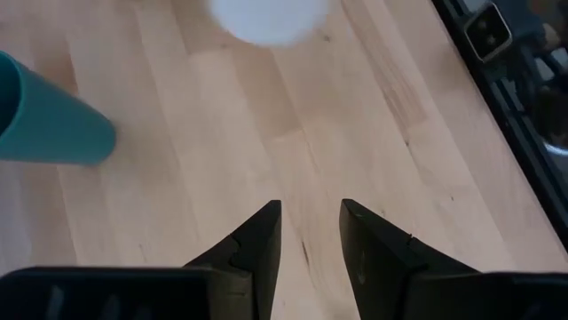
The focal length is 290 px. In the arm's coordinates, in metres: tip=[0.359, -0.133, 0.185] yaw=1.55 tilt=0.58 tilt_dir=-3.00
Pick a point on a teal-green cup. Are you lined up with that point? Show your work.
Teal-green cup: pixel (56, 132)
Spot straight below the gripper: (317, 222)
Error right in the image: about -0.216 m
Error up in the image: about 0.074 m
Image right, in the arm's axes = (cos(yaw), sin(yaw)) = (cos(1.55), sin(1.55)) = (0.021, 1.000)
Image up, in the arm's axes = (-sin(yaw), cos(yaw)) = (-1.000, 0.021)
Move = error right * image right + error up * image up = -0.216 * (0.021, 1.000) + 0.074 * (-1.000, 0.021) = (-0.079, -0.214) m
Target = tip + move = (0.359, -0.133) + (-0.079, -0.214) = (0.280, -0.347) m
Length of the move = sqrt((-0.079)^2 + (-0.214)^2) = 0.228 m
Lined up (within 0.02 m)? 0.228 >= 0.02, so no
